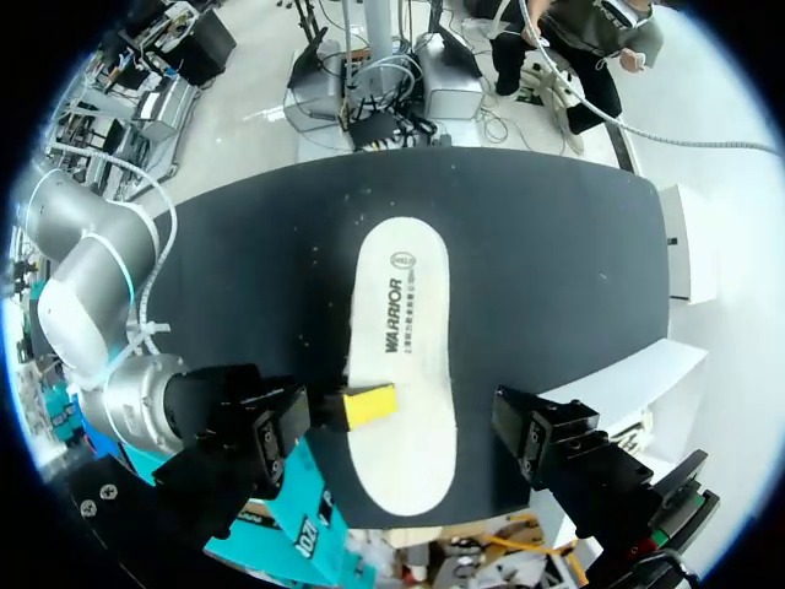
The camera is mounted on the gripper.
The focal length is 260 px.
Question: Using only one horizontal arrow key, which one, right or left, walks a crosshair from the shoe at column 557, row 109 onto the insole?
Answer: left

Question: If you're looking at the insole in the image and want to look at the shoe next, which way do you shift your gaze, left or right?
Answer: right

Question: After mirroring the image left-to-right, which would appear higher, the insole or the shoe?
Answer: the shoe

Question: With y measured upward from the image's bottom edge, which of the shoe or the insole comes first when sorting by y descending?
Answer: the shoe

